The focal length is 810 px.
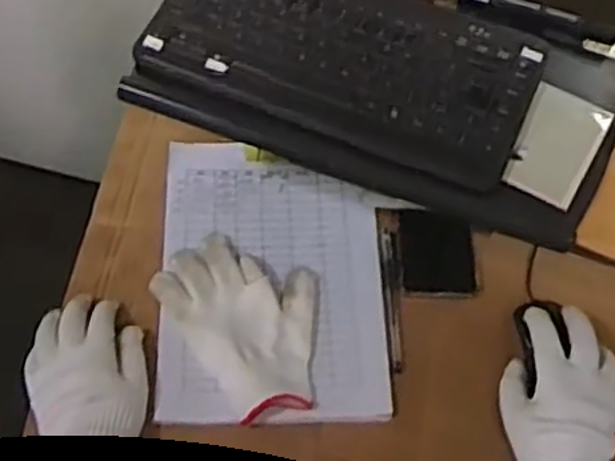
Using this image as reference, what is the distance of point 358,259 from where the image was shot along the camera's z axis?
79.4 centimetres

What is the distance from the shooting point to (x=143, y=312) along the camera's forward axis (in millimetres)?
762

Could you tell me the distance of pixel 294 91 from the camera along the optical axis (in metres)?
0.650

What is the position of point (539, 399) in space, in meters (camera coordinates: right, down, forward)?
(0.196, 0.143, 0.689)

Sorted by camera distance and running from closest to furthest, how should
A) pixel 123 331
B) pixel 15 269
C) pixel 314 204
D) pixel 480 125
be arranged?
pixel 480 125 < pixel 123 331 < pixel 314 204 < pixel 15 269

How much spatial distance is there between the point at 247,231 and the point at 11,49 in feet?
2.102

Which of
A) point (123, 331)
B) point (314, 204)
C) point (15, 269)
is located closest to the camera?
point (123, 331)

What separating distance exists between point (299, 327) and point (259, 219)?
0.129 meters

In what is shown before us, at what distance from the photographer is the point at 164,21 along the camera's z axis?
2.245ft

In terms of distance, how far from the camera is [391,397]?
0.726 meters

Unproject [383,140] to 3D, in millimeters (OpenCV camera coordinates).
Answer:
(60, -71, 642)

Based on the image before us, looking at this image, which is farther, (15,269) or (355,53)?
(15,269)

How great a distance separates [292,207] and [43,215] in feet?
2.253

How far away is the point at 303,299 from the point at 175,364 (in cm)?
13.2

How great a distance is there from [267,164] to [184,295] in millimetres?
170

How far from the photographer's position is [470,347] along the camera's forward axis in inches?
30.01

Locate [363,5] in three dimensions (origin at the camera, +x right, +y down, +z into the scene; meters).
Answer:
(0.048, -0.191, 0.691)

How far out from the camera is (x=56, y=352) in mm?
709

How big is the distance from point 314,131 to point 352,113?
34 millimetres

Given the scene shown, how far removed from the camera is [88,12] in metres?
1.113

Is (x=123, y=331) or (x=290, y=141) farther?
(x=123, y=331)

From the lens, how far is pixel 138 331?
0.748 metres
